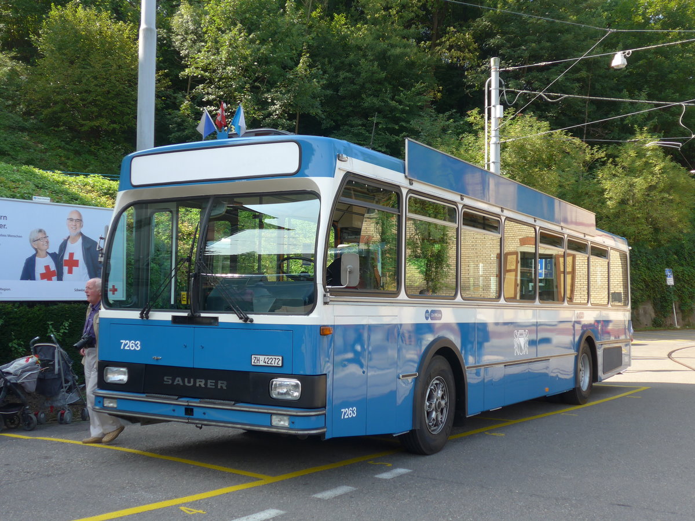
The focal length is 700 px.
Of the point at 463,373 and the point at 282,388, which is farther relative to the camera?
the point at 463,373

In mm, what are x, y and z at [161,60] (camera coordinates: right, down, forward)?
(-9369, -10100, 35094)

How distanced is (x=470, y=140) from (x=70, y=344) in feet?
68.2

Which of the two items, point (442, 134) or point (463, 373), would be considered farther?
point (442, 134)

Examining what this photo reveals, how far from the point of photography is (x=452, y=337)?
756cm

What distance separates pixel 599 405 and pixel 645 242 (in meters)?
27.9

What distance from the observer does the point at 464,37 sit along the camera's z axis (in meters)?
40.8

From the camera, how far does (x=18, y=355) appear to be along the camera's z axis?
389 inches

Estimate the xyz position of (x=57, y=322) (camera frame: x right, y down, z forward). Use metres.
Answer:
(-4.39, 0.93, 10.53)

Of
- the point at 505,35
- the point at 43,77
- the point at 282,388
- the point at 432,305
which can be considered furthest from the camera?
the point at 505,35

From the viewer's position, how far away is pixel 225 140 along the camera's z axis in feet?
20.5

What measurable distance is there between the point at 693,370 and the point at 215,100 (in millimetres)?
22627

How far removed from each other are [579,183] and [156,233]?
101 feet

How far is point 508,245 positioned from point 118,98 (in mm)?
27230

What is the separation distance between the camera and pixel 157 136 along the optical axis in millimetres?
33219

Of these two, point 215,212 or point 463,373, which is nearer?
point 215,212

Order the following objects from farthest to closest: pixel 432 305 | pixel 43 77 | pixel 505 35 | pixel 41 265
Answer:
pixel 505 35, pixel 43 77, pixel 41 265, pixel 432 305

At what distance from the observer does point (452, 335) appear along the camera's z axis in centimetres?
756

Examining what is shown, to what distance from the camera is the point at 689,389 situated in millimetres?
13664

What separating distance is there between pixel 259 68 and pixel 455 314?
86.0 feet

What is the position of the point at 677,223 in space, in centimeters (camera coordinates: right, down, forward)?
(1675, -189, 3525)

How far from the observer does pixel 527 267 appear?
31.4 feet

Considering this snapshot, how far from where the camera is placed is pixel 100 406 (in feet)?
21.5
